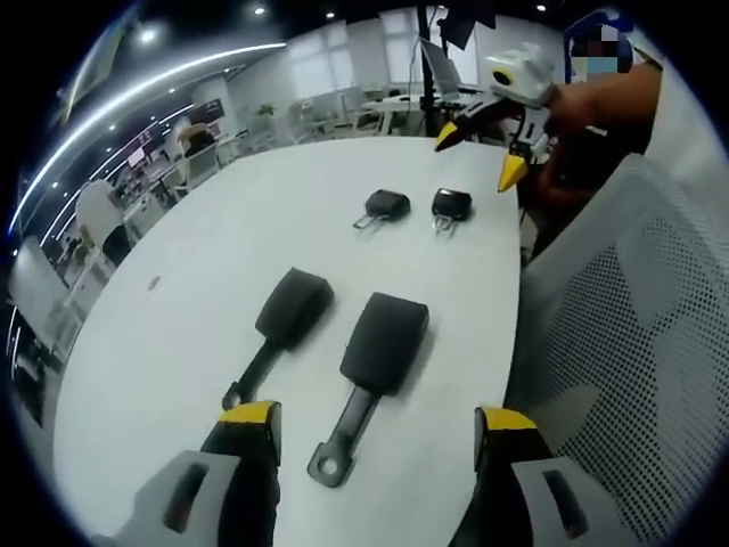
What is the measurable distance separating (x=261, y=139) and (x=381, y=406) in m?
3.52

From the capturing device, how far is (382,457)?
0.14 metres

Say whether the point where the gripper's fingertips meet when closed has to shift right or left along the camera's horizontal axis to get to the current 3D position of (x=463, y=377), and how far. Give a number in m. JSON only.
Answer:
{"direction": "right", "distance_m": 0.065}

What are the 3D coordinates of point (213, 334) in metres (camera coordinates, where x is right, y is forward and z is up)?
(-0.174, 0.218, -0.049)

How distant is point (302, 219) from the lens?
0.34 meters

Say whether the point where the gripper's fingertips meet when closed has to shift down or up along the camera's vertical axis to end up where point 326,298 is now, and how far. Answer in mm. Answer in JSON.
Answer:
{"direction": "up", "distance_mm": 50}

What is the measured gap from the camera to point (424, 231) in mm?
285

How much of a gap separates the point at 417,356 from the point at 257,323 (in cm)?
14.2

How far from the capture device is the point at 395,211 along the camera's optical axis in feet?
1.01

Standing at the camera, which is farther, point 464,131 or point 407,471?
point 464,131

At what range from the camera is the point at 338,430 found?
150mm

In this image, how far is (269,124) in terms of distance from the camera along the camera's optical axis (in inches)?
99.40

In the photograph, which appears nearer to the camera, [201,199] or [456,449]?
[456,449]

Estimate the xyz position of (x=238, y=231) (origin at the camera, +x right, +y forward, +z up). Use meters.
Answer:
(-0.223, 0.347, 0.094)

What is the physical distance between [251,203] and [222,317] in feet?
0.93

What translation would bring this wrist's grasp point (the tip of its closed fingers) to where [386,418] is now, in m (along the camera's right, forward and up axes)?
(0.006, 0.040, -0.034)

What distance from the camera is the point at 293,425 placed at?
0.16 meters

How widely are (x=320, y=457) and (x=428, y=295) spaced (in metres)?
0.17

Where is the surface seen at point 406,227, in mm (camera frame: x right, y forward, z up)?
(41, 294, 77)

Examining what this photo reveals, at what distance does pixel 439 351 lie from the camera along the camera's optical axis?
18.6cm

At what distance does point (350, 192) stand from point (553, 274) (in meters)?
0.32

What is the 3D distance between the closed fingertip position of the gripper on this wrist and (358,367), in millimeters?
52

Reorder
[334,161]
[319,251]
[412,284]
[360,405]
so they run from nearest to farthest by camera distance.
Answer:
[360,405] < [412,284] < [319,251] < [334,161]

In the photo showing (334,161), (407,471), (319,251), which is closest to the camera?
(407,471)

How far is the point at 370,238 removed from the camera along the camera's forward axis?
0.943ft

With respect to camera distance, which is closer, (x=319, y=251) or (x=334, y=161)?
(x=319, y=251)

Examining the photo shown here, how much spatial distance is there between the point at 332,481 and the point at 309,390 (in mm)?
75
